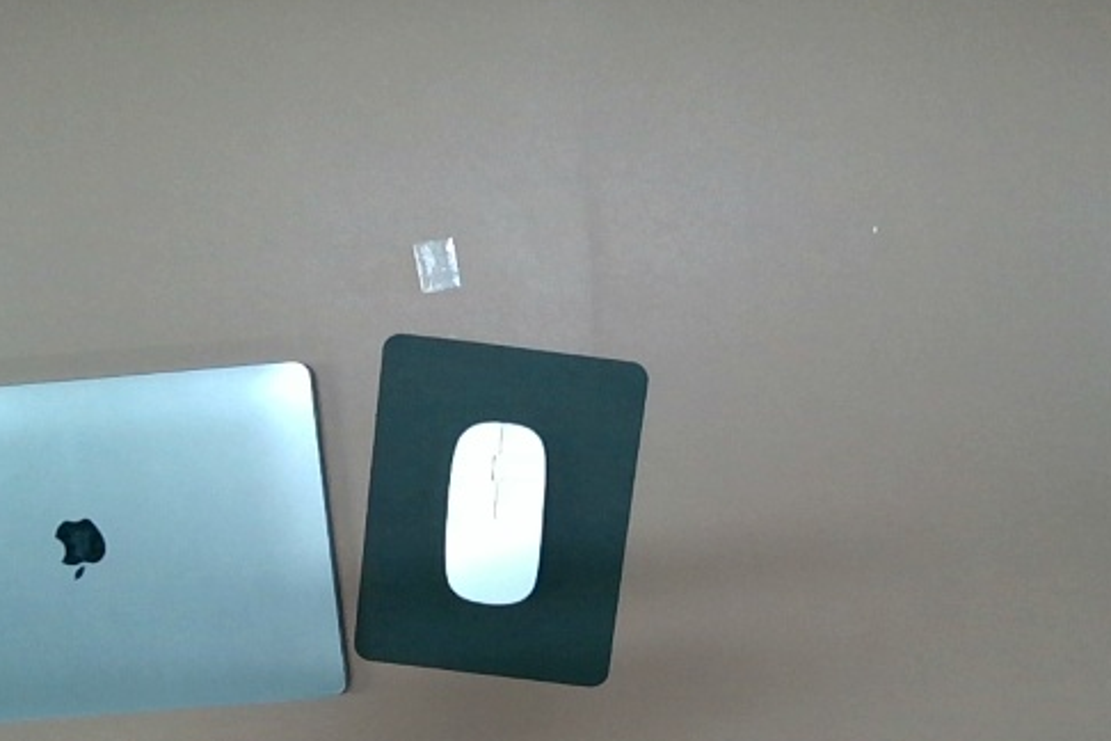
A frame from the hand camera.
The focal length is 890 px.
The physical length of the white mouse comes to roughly 0.113 meters.
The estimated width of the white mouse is 0.058 meters.
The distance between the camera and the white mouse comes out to 0.548 meters.
